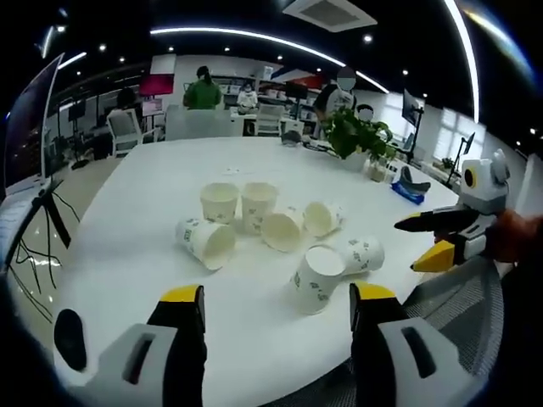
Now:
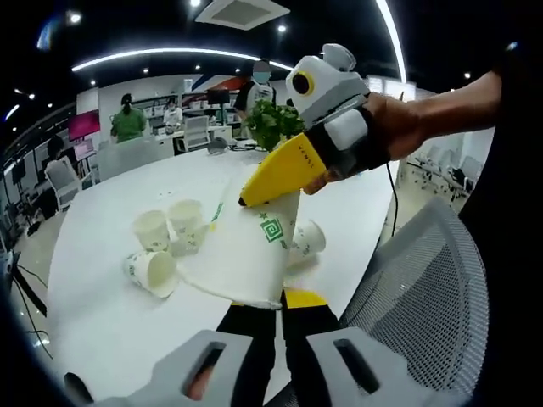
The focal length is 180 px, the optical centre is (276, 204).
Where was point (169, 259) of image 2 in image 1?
[232, 235]
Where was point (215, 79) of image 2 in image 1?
[296, 73]
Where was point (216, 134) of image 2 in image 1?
[289, 126]
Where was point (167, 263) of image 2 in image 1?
[229, 238]
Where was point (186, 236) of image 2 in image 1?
[252, 218]
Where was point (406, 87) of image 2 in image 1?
[478, 129]
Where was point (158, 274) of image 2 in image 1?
[216, 246]
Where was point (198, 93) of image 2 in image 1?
[277, 83]
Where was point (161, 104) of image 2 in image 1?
[238, 84]
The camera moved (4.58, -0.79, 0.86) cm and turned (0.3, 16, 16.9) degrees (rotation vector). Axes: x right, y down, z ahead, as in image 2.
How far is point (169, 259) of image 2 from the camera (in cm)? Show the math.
Match in image 1: (232, 235)
Lens distortion: too large to triangulate
Estimated depth: about 24.1 cm
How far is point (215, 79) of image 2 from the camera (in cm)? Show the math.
Match in image 1: (296, 73)
Lens distortion: too large to triangulate
Estimated depth: about 442.4 cm
